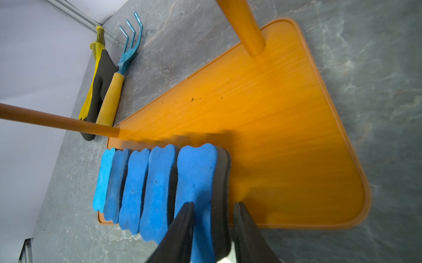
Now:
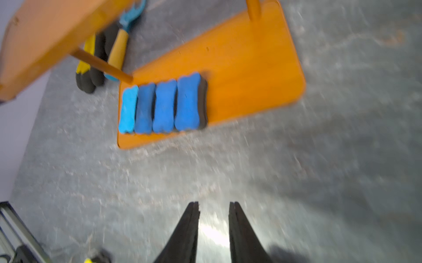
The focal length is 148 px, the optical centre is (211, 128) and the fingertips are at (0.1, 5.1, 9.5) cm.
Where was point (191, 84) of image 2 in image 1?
[164, 164]
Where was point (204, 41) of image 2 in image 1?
[189, 87]
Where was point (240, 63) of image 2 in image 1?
[236, 126]
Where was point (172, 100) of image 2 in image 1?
[142, 183]
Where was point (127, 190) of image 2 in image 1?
out of view
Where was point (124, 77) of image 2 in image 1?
[109, 132]
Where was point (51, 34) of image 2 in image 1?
out of view
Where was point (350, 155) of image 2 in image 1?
out of view
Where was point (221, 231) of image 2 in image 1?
out of view
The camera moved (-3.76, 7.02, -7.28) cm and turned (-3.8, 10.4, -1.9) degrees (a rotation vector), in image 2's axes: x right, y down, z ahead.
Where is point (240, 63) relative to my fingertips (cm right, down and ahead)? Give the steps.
In image 1: (236, 126)
Lens distortion: small, but non-square pixels can throw off triangulation
Depth by eye ≈ 19.4 cm
Right of the camera ≈ 3.7 cm
Down from the camera ≈ -7.9 cm
Offset = (right, down, depth) - fingertips = (3.7, -7.9, 19.4) - (0.1, 5.1, 9.5) = (3.6, -13.0, 9.9) cm
Between the fingers? no
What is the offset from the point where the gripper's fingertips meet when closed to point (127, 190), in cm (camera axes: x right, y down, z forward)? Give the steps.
In image 1: out of view, so can't triangulate
Depth by eye ≈ 24.3 cm
Right of the camera ≈ -13.9 cm
Down from the camera ≈ 9.6 cm
Offset = (right, down, depth) - fingertips = (-13.9, 9.6, 24.3) - (0.1, 5.1, 9.5) = (-14.0, 4.5, 14.8) cm
Between the fingers? no
